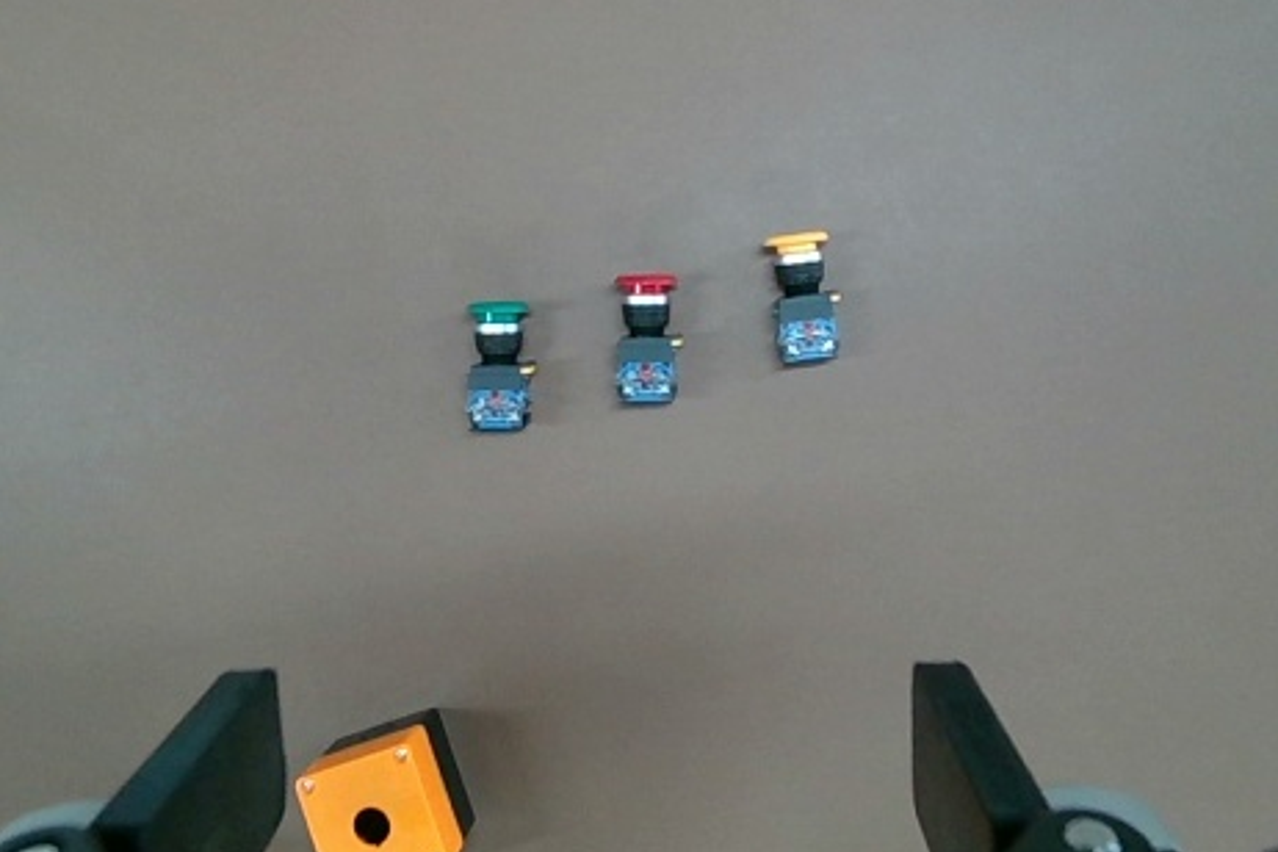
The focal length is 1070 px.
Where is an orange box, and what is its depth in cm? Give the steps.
Position in the image: (383, 806)
Endpoints: (312, 836), (459, 787)
Size in pixels = √((459 − 312)² + (836 − 787)²) = 155 px
Real size ≈ 8.6 cm
Depth = focal length × real size / size in pixels = 1070 × 8.6 / 155 = 59.4 cm
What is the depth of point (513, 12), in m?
0.687
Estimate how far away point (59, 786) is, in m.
0.688
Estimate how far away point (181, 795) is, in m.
0.119
